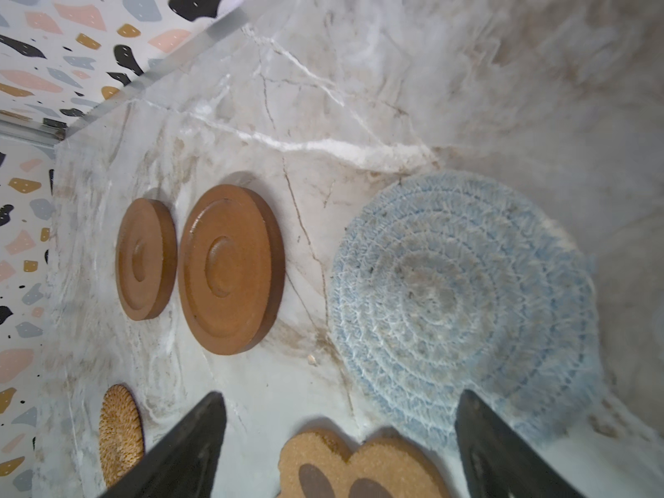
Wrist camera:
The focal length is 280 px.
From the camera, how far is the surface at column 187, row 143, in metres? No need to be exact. That's 0.25 m.
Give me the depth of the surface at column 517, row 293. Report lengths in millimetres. Somewhere near 97 mm.
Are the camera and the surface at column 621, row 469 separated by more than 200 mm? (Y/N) N.
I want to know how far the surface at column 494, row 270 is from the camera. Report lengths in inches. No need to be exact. 4 in, roughly.
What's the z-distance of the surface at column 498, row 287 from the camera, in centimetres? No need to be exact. It's 10 cm away.
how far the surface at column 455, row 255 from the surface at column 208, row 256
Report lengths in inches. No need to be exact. Roughly 7 in.
